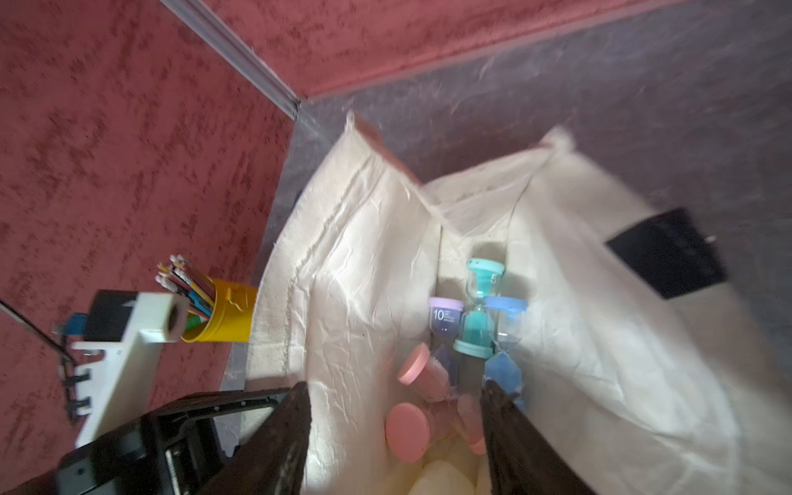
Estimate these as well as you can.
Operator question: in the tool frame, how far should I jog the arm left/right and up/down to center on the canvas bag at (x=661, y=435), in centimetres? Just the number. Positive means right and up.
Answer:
+15.5, -7.6
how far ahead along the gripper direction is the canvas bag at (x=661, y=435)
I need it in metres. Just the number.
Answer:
0.036
